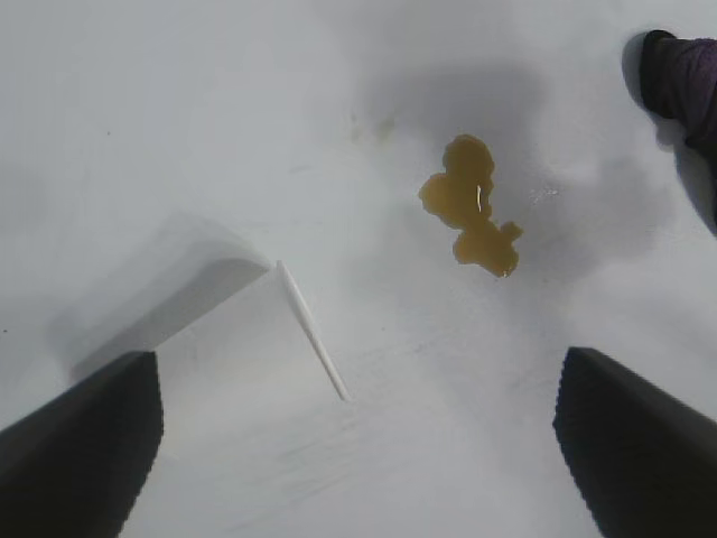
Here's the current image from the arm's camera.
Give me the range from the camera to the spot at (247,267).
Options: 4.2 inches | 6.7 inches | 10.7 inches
10.7 inches
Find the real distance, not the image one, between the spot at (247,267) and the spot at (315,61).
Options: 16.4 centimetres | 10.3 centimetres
10.3 centimetres
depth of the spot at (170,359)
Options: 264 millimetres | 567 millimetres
264 millimetres
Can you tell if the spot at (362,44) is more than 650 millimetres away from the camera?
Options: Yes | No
No
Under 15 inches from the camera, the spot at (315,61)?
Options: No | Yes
Yes
